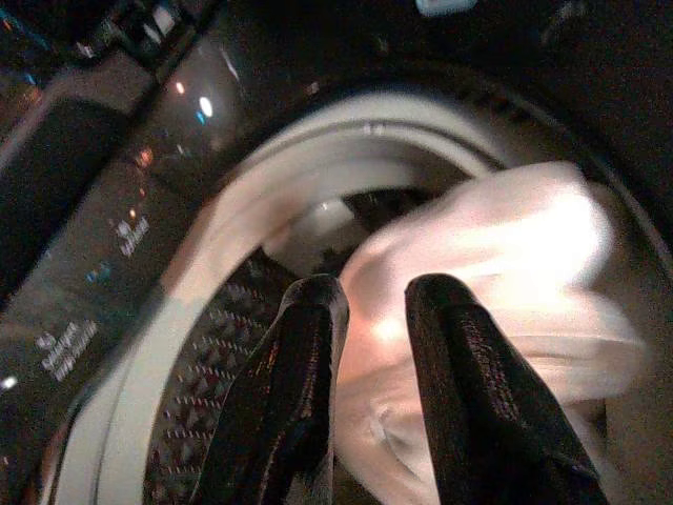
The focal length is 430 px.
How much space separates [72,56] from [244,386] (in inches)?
8.88

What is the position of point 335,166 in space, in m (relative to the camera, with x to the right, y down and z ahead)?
(-0.001, -0.076, 0.389)

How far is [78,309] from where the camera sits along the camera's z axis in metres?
0.273

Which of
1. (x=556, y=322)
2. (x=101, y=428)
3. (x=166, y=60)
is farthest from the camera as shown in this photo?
(x=101, y=428)

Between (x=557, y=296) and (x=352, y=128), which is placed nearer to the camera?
(x=557, y=296)

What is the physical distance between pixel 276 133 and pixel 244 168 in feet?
0.139

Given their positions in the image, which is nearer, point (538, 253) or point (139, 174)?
point (538, 253)

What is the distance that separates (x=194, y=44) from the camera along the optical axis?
0.271 metres

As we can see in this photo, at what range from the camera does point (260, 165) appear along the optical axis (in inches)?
14.86

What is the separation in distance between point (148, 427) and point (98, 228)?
0.716ft

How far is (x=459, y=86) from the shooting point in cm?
29.0

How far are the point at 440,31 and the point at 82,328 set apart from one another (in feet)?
0.960

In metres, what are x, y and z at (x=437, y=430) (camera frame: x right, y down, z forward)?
(0.017, 0.031, 0.072)

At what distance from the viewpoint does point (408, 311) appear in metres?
0.100

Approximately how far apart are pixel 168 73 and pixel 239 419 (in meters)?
0.265

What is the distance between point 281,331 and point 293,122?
1.018 ft

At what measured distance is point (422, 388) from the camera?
85 millimetres

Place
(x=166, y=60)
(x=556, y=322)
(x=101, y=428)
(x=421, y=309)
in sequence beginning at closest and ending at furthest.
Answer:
(x=421, y=309)
(x=556, y=322)
(x=166, y=60)
(x=101, y=428)

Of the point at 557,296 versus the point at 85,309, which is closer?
the point at 557,296

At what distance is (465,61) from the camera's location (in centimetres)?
26.3

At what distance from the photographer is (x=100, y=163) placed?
0.832 ft

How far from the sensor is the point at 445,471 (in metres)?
0.069

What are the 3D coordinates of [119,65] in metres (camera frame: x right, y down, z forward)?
(-0.121, -0.103, 0.237)
